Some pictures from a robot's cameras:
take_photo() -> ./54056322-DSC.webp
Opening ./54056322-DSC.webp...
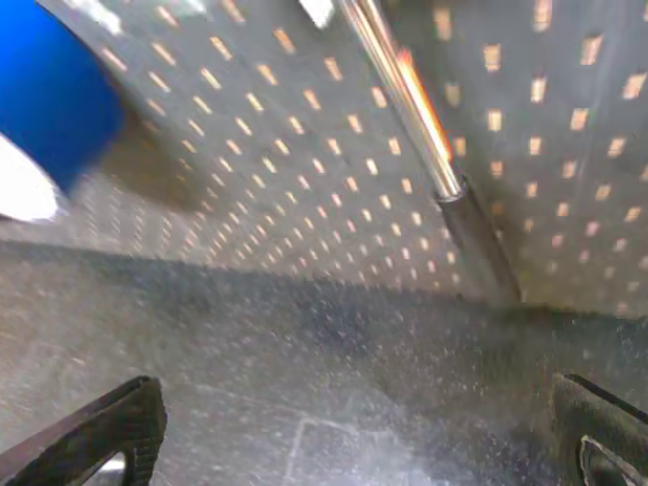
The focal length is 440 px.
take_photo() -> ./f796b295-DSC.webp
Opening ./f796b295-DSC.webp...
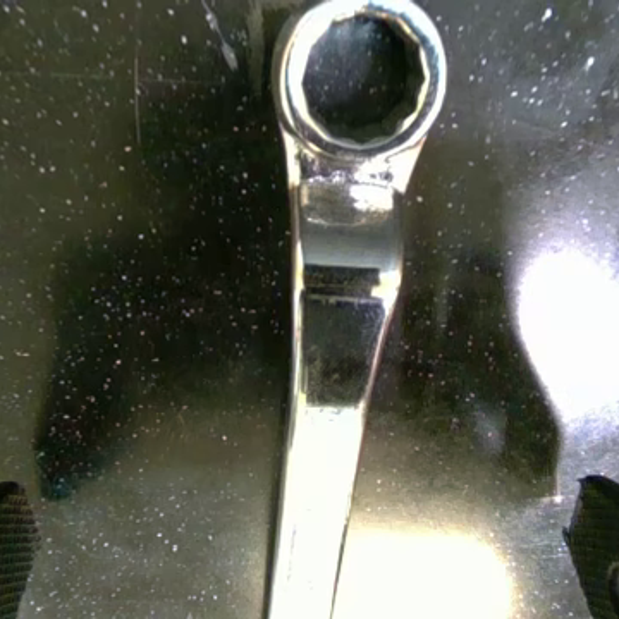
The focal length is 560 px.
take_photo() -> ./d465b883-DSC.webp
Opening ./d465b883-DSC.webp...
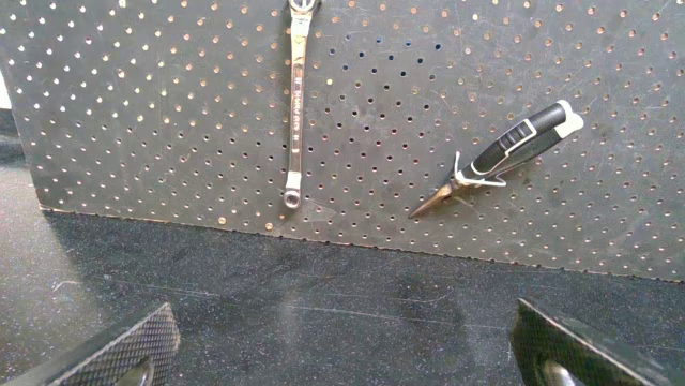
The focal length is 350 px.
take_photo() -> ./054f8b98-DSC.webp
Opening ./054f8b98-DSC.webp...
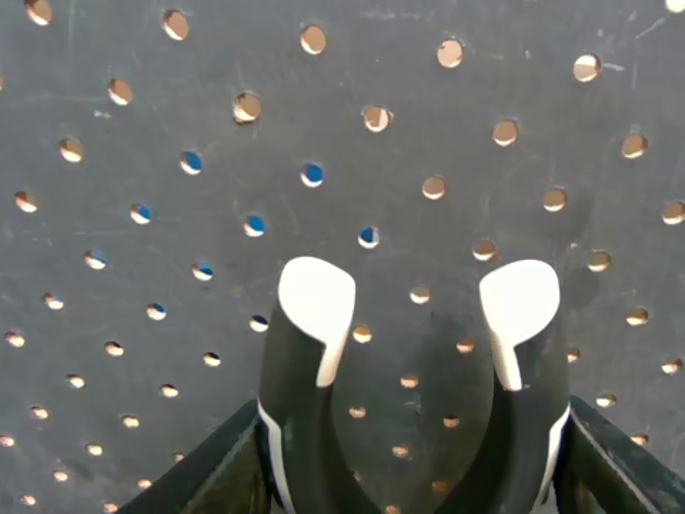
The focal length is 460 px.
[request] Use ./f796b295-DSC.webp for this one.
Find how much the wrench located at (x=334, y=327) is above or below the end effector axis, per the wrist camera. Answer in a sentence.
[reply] Moving 0.035 m up aligns it.
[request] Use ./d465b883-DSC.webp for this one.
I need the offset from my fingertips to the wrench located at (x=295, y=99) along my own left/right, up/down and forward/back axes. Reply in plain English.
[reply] 0.052 m left, 0.011 m up and 0.245 m forward in the hand's frame.
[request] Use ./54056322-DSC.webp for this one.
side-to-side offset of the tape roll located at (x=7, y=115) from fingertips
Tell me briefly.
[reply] Close to 0.119 m left.
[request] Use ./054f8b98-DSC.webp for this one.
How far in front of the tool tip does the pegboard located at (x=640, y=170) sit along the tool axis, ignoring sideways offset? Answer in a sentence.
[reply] I'd say 0.027 m.
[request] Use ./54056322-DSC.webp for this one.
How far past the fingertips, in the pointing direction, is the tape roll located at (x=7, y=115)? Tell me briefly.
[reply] Roughly 0.076 m.
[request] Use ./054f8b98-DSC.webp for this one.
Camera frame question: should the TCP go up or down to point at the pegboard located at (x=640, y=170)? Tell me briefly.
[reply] Up, in the camera frame.
